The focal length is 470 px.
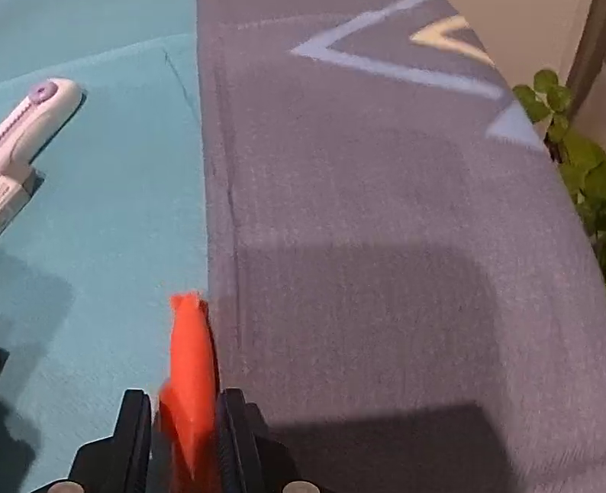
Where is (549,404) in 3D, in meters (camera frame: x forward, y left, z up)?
(0.133, -0.084, -0.048)

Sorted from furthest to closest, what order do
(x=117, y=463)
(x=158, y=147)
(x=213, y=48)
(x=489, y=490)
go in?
(x=213, y=48), (x=158, y=147), (x=489, y=490), (x=117, y=463)

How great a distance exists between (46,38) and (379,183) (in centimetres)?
24.1

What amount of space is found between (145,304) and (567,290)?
155mm

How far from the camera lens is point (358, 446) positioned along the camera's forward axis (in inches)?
5.06

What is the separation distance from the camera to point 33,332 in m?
0.147

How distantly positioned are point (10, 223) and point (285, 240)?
4.69 inches

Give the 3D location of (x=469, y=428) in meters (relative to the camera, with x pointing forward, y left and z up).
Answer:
(0.131, -0.054, -0.053)

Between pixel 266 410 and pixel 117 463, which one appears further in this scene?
pixel 266 410

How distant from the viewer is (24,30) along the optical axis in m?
0.272

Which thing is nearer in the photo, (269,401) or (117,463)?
(117,463)

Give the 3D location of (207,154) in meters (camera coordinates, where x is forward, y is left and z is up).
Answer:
(0.191, 0.039, 0.039)

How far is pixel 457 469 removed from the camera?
0.124 m

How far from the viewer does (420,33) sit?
240mm

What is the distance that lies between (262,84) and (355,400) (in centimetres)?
15.0

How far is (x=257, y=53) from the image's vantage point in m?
0.231

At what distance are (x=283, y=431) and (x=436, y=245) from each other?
0.084 metres

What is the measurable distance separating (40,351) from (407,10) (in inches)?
10.34

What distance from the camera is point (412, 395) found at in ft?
0.449

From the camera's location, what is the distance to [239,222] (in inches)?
6.78

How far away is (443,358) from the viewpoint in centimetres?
14.3

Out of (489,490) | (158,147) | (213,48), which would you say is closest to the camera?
(489,490)

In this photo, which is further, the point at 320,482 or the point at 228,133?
the point at 228,133
